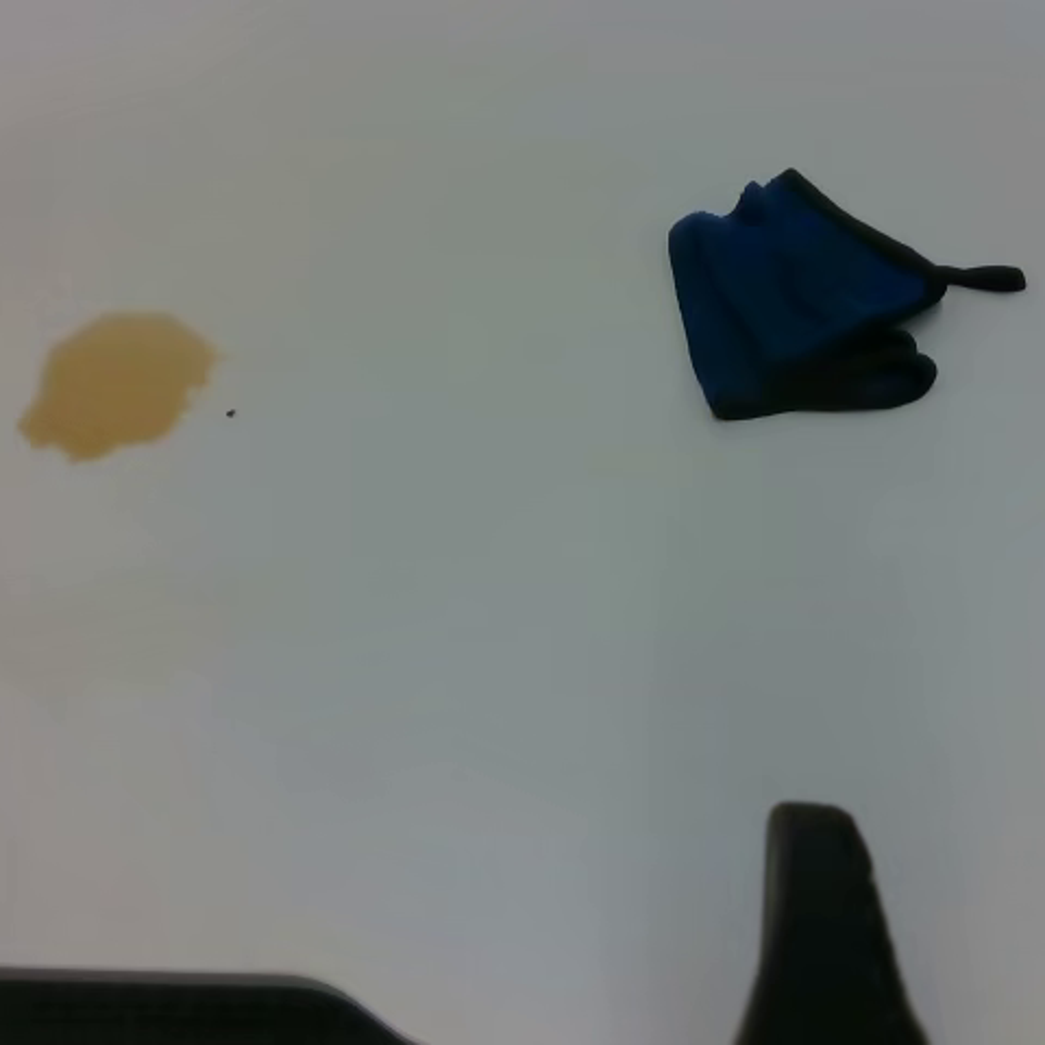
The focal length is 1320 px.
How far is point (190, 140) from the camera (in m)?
0.699
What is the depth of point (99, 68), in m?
0.733
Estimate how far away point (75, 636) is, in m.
0.539
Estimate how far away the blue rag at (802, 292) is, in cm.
61.4
